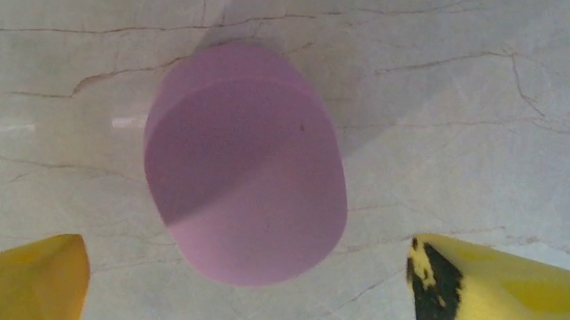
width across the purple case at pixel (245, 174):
3.9 centimetres
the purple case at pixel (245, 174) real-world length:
5.8 centimetres
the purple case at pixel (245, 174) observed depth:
8.2 centimetres
